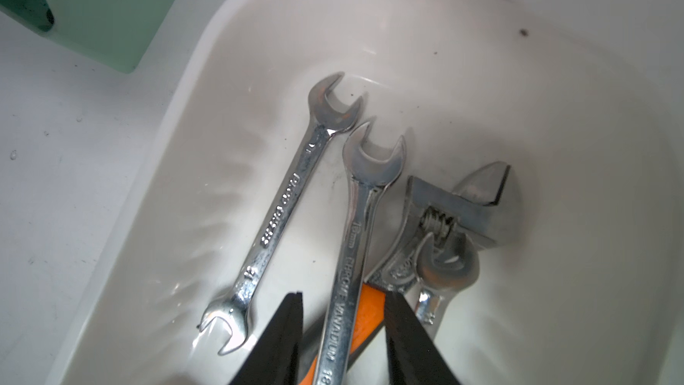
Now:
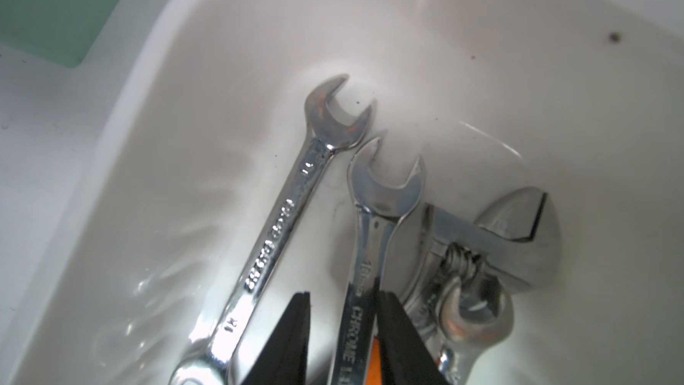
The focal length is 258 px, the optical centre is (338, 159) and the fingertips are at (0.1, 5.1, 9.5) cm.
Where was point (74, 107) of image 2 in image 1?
[130, 103]
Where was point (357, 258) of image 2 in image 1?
[350, 219]
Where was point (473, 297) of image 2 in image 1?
[447, 252]
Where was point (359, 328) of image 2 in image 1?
[351, 273]
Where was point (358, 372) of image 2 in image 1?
[350, 307]
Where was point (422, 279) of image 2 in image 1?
[405, 237]
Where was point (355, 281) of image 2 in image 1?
[347, 236]
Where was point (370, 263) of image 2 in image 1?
[360, 222]
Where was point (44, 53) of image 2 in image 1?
[110, 62]
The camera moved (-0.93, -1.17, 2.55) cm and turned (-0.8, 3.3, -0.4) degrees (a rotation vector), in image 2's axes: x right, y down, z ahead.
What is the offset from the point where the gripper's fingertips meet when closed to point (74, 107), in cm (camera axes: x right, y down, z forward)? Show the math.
In image 1: (130, 103)
Lens distortion: small
Without the rotation = (130, 103) rotated by (0.8, -3.3, 0.4) degrees = (104, 95)
Parallax in x = 104 - 74 = 30 px
Pixels from centre = 104 - 338 = -234 px
Depth = (focal length * move right - pixels from centre * move ahead) / parallax = (258 * (-0.93) - (-234) * 2.55) / 30 = (-239.94 - (-596.7)) / 30 = 356.76 / 30 = 11.9 cm
Right of the camera: about -12.2 cm
Down from the camera: about -2.2 cm
From the fingertips = (right, down, depth) - fingertips = (-12.2, -2.2, 11.9) - (0.1, 5.1, 9.5) = (-12.3, -7.3, 2.4) cm
Would closing now pinch that exact spot? no
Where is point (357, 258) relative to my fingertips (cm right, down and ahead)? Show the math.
In image 1: (350, 219)
Lens distortion: small
Without the rotation = (350, 219) rotated by (0.8, -3.3, 0.4) degrees = (335, 215)
Parallax in y = 215 - 258 = -43 px
Pixels from centre = 215 - 159 = 56 px
Depth = (focal length * move down - pixels from centre * move ahead) / parallax = (258 * (-1.17) - 56 * 2.55) / (-43) = (-301.86 - 142.8) / (-43) = -444.66 / (-43) = 10.3 cm
Right of the camera: about 0.8 cm
Down from the camera: about 3.7 cm
From the fingertips = (right, down, depth) - fingertips = (0.8, 3.7, 10.3) - (0.1, 5.1, 9.5) = (0.7, -1.4, 0.8) cm
Would closing now pinch that exact spot? maybe
